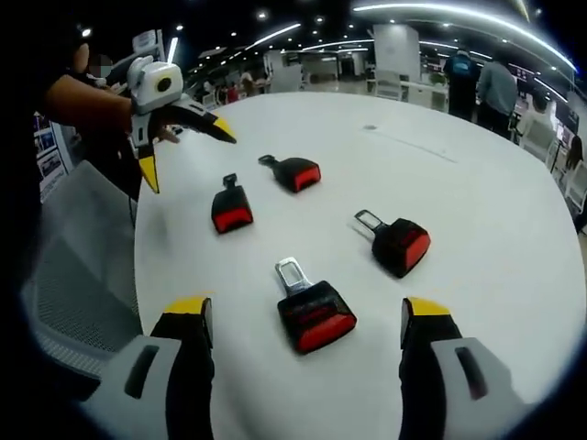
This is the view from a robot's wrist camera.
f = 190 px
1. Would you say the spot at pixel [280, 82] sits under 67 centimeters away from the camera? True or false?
false
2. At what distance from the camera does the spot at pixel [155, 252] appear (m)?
around 0.236 meters
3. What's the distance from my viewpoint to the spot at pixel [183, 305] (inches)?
around 3.5 inches
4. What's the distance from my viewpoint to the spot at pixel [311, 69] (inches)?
around 172.8 inches
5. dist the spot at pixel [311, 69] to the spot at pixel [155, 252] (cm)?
around 602.9 centimeters
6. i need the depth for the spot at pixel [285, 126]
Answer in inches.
around 22.9 inches
